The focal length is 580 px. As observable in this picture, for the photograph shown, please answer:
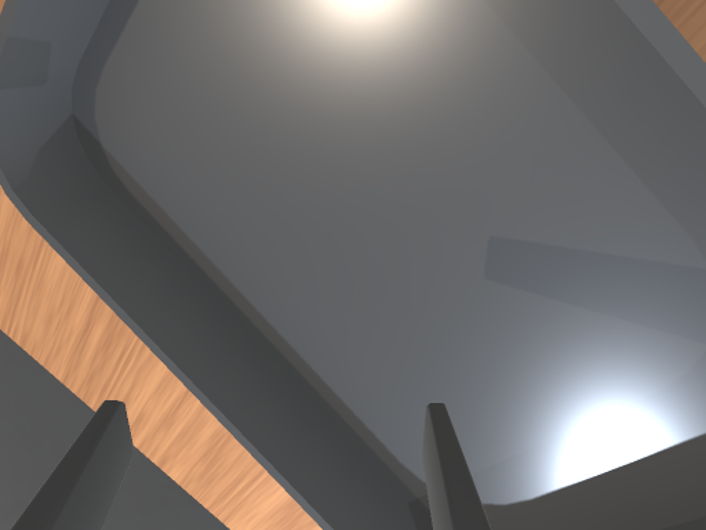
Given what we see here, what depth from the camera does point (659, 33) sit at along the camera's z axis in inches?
5.01

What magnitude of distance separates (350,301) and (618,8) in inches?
5.55

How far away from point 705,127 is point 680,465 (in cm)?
12.6

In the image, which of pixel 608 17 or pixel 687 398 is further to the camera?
pixel 687 398

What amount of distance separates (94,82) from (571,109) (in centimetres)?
19.3

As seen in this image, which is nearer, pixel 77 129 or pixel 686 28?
pixel 686 28

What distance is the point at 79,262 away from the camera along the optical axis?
23.8 centimetres

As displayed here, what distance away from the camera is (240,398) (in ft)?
0.828

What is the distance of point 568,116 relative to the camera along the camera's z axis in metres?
0.180

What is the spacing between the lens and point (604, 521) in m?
0.240

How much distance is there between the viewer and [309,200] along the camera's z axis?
0.230 metres

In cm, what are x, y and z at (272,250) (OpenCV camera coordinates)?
(-3.5, -0.6, 24.8)

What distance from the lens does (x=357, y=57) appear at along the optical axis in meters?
0.198

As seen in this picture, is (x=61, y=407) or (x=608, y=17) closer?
(x=608, y=17)

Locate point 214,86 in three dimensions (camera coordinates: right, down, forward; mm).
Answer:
(-54, -69, 225)

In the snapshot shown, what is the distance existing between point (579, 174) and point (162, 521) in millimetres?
1768

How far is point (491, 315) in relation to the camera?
0.722ft

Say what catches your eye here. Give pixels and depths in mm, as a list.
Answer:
- tray [392, 236]: 222 mm
